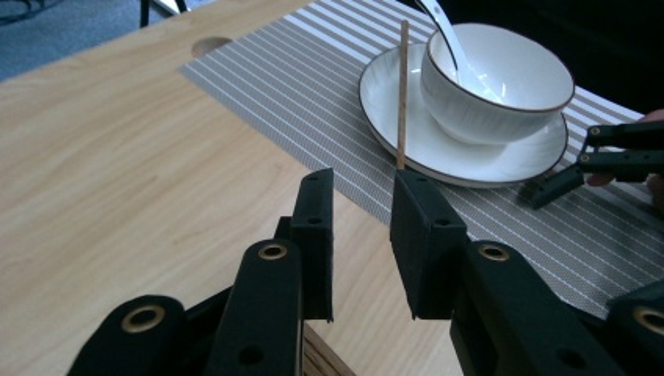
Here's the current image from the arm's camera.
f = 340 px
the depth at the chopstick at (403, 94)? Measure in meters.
It's 0.285 meters away.
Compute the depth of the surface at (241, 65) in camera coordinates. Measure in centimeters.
About 35.1 centimeters.
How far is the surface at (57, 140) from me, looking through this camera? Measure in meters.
About 0.275 meters.
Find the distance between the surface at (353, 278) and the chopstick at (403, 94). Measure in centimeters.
approx 15.7 centimeters
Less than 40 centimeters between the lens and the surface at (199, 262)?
yep
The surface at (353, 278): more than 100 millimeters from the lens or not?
yep
